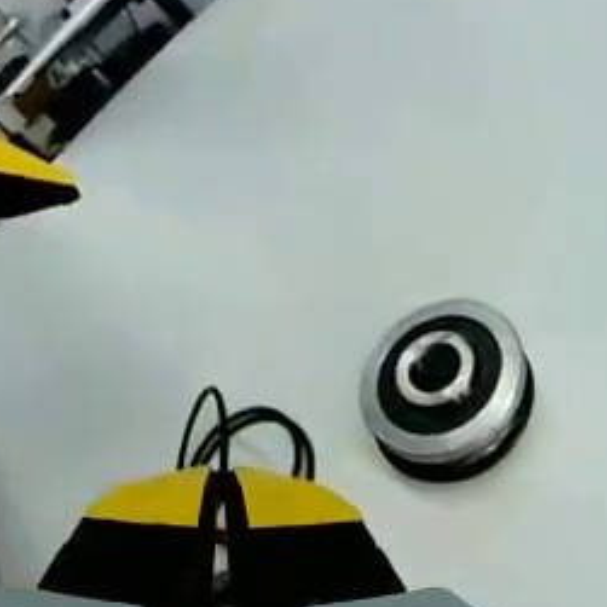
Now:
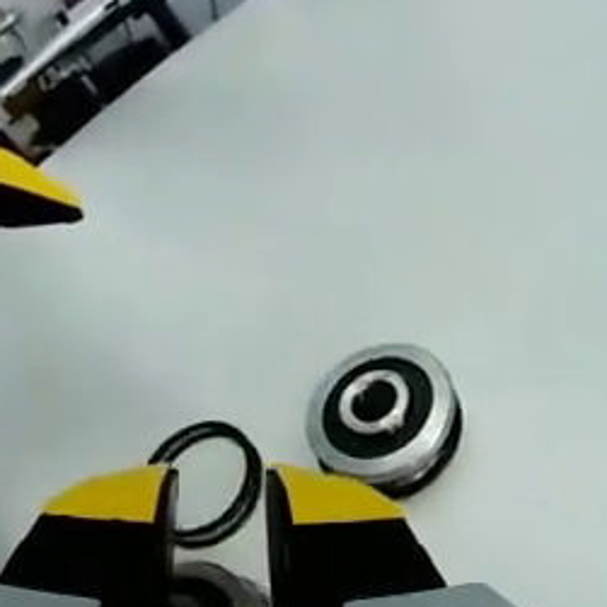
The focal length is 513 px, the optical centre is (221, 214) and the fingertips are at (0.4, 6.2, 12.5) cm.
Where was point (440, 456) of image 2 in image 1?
[514, 423]
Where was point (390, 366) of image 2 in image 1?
[448, 326]
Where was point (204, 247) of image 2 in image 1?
[228, 220]
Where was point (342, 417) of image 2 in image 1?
[400, 389]
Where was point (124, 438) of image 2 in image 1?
[160, 432]
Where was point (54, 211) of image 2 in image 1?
[48, 193]
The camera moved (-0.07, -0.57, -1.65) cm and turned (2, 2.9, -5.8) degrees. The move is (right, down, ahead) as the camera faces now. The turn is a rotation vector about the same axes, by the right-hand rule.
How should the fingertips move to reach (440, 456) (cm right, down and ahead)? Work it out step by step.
In image 1: (514, 423)
Lens distortion: too large to triangulate
Estimated depth ≈ 11.6 cm
Right of the camera ≈ 5.8 cm
Down from the camera ≈ 6.4 cm
Offset = (right, down, depth) − fingertips = (5.8, 6.4, 11.6) − (0.4, 6.2, 12.5) = (5.4, 0.2, -0.9) cm
Is that point where the fingertips would close? no
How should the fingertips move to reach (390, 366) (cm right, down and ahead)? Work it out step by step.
In image 1: (448, 326)
Lens distortion: too large to triangulate
Estimated depth ≈ 13.5 cm
Right of the camera ≈ 4.8 cm
Down from the camera ≈ 4.3 cm
Offset = (right, down, depth) − fingertips = (4.8, 4.3, 13.5) − (0.4, 6.2, 12.5) = (4.4, -1.9, 1.0) cm
Is that point where the fingertips would close? no
